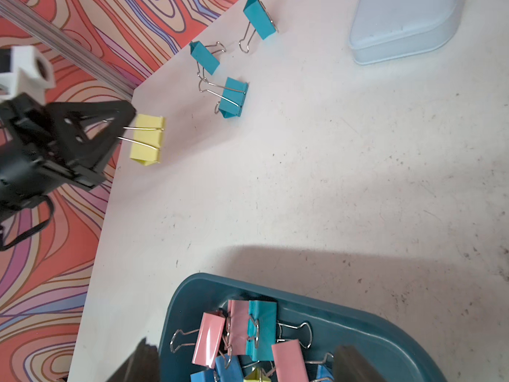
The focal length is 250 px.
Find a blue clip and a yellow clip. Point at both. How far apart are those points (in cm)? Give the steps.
Blue clip: pixel (263, 310), depth ≈ 24.9 cm
Yellow clip: pixel (148, 128), depth ≈ 28.5 cm
Difference across the image ≈ 22.5 cm
Depth difference = 28.5 - 24.9 = 3.6 cm
Distance = sqrt(difference across the image^2 + depth difference^2) = sqrt(22.5^2 + 3.6^2) = 22.8 cm
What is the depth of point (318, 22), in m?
0.33
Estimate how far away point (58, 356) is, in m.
0.56
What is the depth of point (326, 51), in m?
0.31
